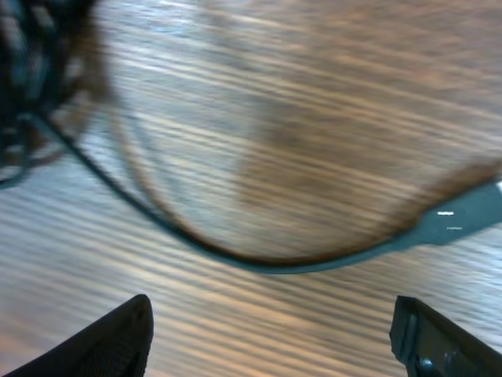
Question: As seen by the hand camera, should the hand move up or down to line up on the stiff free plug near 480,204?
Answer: up

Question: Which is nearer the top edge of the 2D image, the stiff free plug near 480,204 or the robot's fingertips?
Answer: the stiff free plug near 480,204

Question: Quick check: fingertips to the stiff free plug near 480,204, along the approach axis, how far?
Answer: approximately 12 millimetres

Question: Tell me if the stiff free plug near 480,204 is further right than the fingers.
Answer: yes

